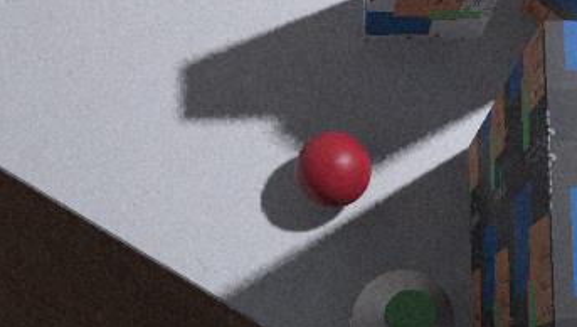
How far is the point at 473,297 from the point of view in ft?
2.450

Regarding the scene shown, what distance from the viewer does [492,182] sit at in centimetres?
66.6

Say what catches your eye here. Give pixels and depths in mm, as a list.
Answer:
- box [569, 218]: 487 mm
- ball [333, 169]: 726 mm

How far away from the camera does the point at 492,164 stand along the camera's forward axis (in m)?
0.667

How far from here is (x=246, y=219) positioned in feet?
2.550

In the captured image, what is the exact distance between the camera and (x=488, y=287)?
2.217ft

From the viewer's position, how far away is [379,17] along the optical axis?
0.754m

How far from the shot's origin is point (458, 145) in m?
0.784

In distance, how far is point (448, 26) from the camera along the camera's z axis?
2.532 ft
